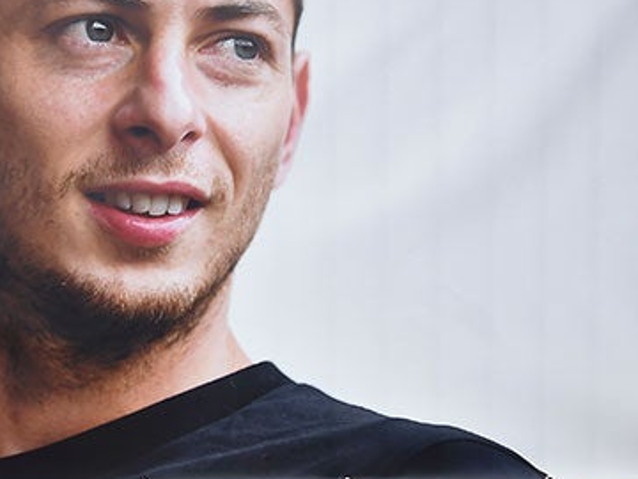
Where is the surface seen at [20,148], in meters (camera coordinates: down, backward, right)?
(-0.30, -2.70, -0.98)

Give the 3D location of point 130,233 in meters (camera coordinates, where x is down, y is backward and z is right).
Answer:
(-0.02, -2.79, -0.63)

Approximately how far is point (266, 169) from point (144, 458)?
41.7 inches

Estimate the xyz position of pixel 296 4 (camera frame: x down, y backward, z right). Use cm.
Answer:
(-79, -292, -9)

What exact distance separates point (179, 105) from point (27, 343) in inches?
37.0

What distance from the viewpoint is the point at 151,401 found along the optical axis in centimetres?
286

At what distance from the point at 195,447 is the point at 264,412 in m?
0.26

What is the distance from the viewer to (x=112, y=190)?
2756 millimetres

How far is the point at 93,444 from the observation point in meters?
2.82

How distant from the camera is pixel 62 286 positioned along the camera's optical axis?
276cm

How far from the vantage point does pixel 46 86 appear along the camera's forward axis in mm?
2691

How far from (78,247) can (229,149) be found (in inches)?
23.4

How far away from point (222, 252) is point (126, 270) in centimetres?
33

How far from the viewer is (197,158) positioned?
2812 millimetres

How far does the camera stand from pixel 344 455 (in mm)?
3002

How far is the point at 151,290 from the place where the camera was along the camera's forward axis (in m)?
2.83

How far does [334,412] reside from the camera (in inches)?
117

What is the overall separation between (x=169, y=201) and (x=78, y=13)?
2.24 feet
